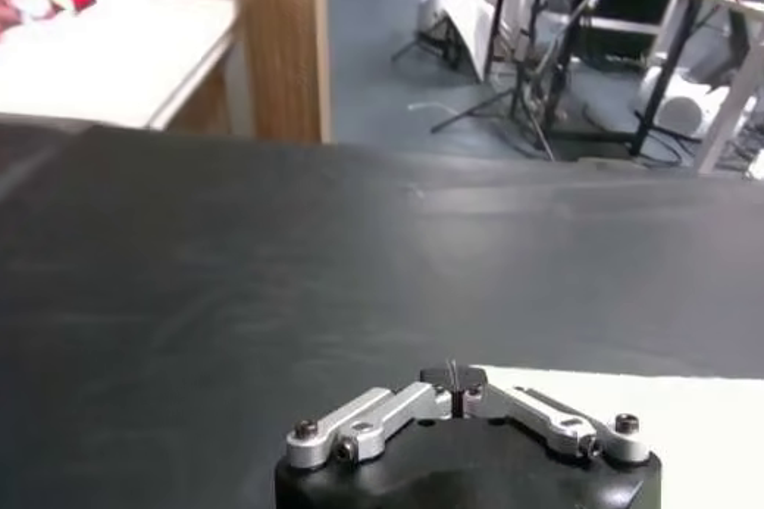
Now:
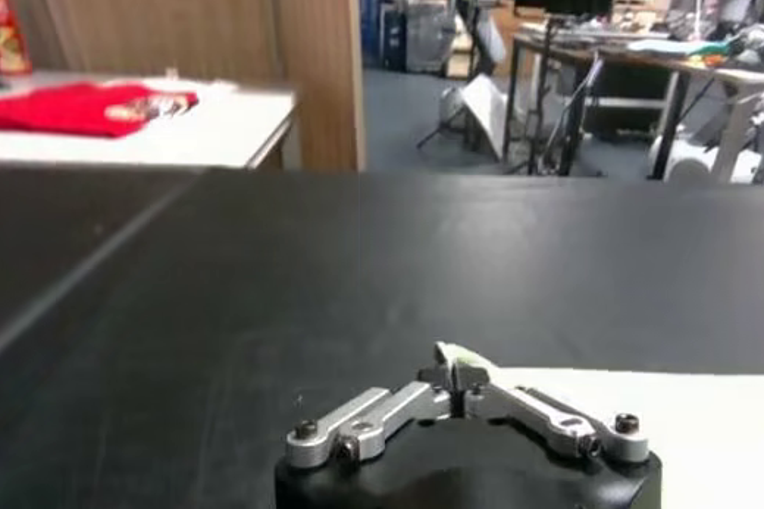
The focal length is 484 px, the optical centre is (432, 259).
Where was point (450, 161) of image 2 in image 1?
[426, 79]
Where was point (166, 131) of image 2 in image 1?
[41, 43]
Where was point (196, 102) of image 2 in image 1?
[89, 1]
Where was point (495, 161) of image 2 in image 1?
[476, 82]
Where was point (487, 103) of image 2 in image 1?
[471, 14]
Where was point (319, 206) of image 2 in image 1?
[250, 210]
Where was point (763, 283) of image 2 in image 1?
out of view
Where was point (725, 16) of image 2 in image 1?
out of view
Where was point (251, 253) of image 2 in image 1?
[125, 316]
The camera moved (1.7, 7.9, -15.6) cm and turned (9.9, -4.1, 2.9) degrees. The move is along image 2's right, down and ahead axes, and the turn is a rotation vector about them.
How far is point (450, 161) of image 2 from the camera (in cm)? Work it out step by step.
In image 1: (426, 79)
Lens distortion: small
Corrected for the turn = (426, 79) rotated by (-9.9, 4.1, -2.9) degrees = (454, 169)
Disparity in y = 169 - 161 = 8 px, too small to triangulate
Depth by eye ≈ 311.4 cm
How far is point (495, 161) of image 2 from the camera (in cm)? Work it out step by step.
In image 1: (476, 82)
Lens distortion: small
Corrected for the turn = (476, 82) rotated by (-9.9, 4.1, -2.9) degrees = (502, 168)
Disparity in x = 502 - 495 = 7 px, too small to triangulate
Depth by eye ≈ 315.6 cm
